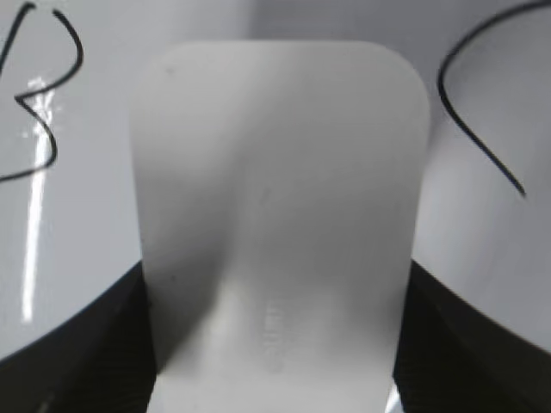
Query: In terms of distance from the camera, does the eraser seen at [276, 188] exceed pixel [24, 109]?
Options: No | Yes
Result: No
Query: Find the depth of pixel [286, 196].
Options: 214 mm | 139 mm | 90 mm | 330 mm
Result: 90 mm
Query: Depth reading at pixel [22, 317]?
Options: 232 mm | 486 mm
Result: 232 mm
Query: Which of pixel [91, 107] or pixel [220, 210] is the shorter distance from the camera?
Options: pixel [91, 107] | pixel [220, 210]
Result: pixel [220, 210]
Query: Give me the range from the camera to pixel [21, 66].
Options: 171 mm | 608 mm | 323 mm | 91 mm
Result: 171 mm
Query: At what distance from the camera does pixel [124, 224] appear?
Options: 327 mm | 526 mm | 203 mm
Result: 203 mm
